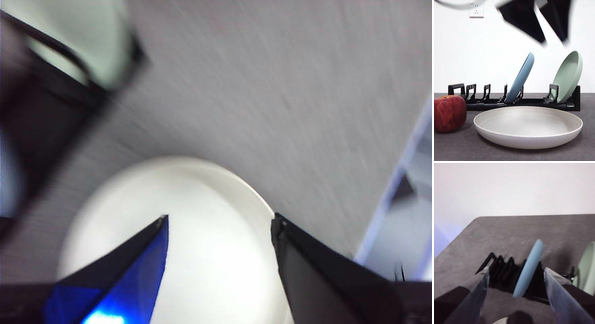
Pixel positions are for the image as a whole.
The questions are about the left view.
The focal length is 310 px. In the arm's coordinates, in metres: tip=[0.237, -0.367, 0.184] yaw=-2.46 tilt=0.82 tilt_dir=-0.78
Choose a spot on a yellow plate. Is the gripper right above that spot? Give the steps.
Yellow plate: at (181, 196)
Spot straight below the gripper: (243, 271)
Offset right in the image ≈ -0.060 m
Offset up in the image ≈ 0.075 m
Image right, in the arm's axes = (cos(yaw), sin(yaw)) = (cos(-2.46), sin(-2.46)) = (-0.777, -0.630)
Image up, in the arm's axes = (-sin(yaw), cos(yaw)) = (0.630, -0.777)
Move = offset right × image right + offset up × image up = -0.060 × (-0.777, -0.630) + 0.075 × (0.630, -0.777) = (0.094, -0.020) m
New position = tip + move = (0.237, -0.367) + (0.094, -0.020) = (0.331, -0.387) m
Length of the move = √(0.094² + (-0.020)²) = 0.096 m
Lined up (within 0.02 m)? 0.096 ≥ 0.02, so no
